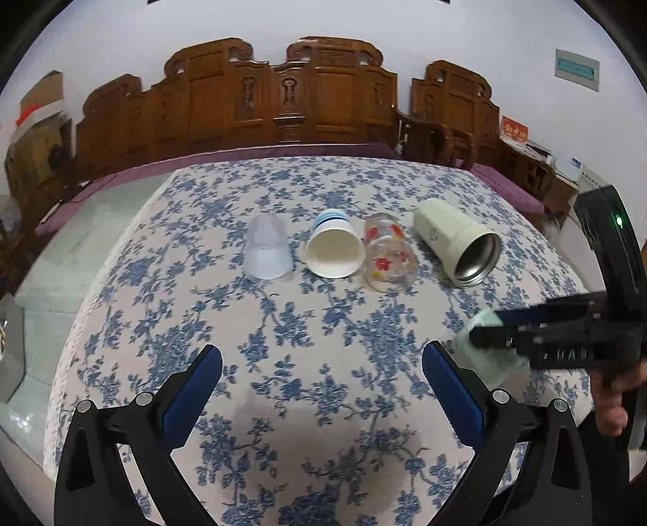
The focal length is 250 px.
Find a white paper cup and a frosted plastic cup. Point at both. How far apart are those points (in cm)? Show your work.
White paper cup: pixel (334, 249), depth ≈ 29.4 cm
Frosted plastic cup: pixel (269, 249), depth ≈ 28.6 cm
Difference in the image plane ≈ 7.6 cm
Depth difference = 29.4 - 28.6 = 0.8 cm
Straight-line distance = sqrt(difference in the image plane^2 + depth difference^2) = sqrt(7.6^2 + 0.8^2) = 7.6 cm
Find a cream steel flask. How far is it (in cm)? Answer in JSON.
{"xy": [457, 247], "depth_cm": 27.5}
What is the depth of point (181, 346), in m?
0.228
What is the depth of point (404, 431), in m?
0.181
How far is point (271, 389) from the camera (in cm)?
20.6
